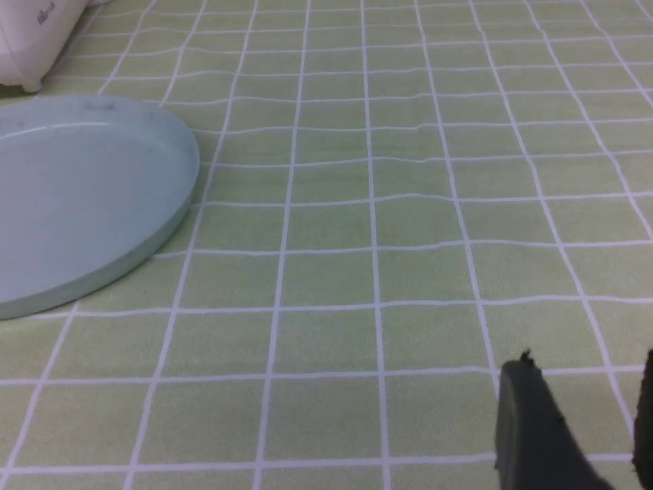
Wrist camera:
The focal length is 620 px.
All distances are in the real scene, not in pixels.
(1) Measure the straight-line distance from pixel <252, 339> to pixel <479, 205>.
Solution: Around 146 mm
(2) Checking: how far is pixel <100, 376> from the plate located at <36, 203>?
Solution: Around 140 mm
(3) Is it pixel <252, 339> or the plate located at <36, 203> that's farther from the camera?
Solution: The plate located at <36, 203>
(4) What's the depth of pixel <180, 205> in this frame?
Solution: Around 333 mm
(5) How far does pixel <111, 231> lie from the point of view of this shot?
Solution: Around 342 mm
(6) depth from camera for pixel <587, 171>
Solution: Around 351 mm
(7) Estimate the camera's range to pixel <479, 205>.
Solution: Around 337 mm
